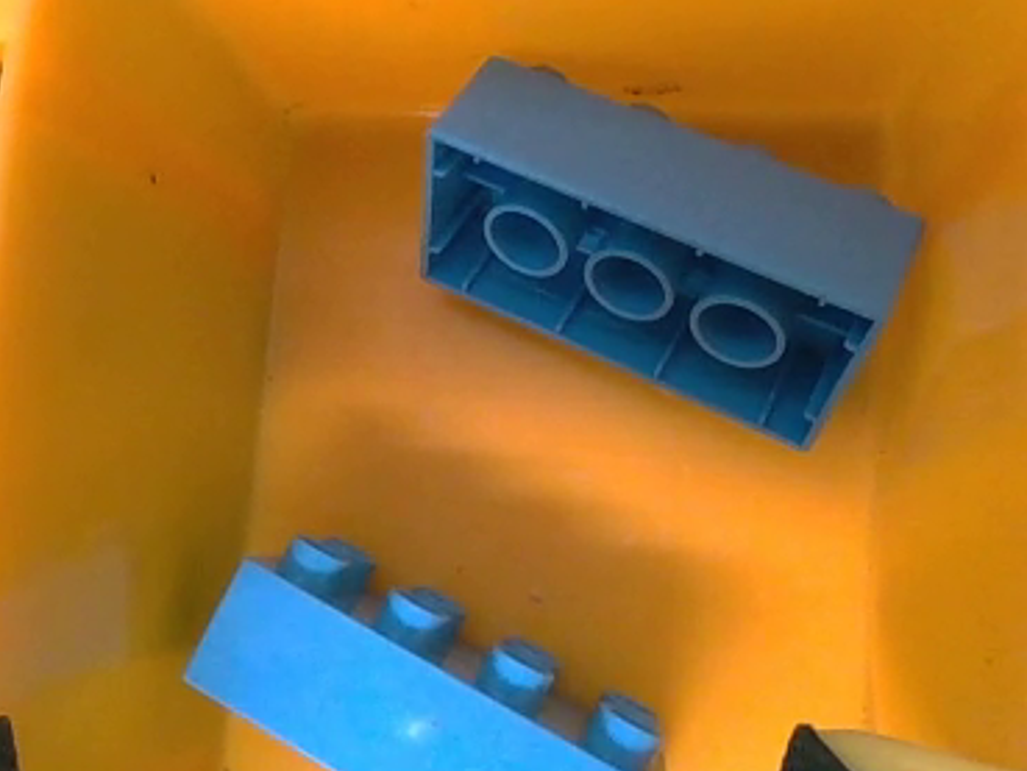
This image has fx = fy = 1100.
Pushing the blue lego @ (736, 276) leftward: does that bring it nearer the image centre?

yes

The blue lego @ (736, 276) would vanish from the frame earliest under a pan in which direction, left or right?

left

